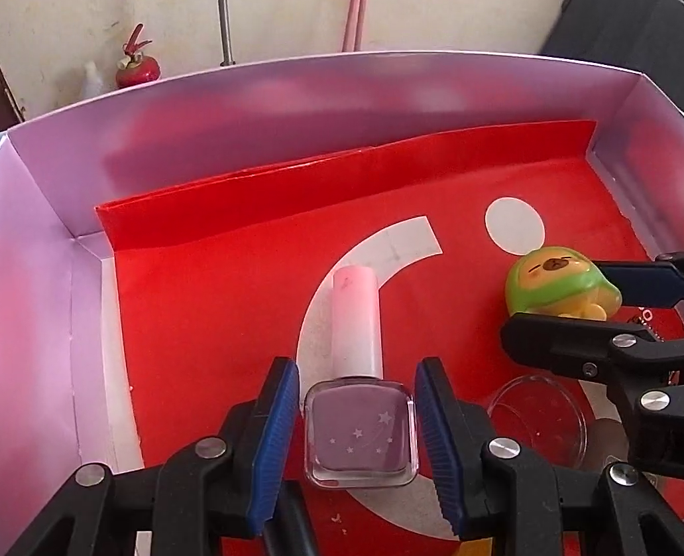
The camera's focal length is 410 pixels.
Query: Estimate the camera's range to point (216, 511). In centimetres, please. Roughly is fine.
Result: 6 cm
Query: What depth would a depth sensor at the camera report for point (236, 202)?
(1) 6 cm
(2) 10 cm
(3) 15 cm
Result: 3
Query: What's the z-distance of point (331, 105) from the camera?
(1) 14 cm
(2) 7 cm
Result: 1
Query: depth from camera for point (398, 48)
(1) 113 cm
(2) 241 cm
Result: 1
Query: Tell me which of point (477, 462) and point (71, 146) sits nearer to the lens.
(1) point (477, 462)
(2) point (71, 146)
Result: 1
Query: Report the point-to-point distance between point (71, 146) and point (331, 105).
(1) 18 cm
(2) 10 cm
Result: 2
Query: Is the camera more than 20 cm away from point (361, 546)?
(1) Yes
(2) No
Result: 2
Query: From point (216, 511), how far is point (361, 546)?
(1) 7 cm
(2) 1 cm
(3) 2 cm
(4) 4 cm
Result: 1
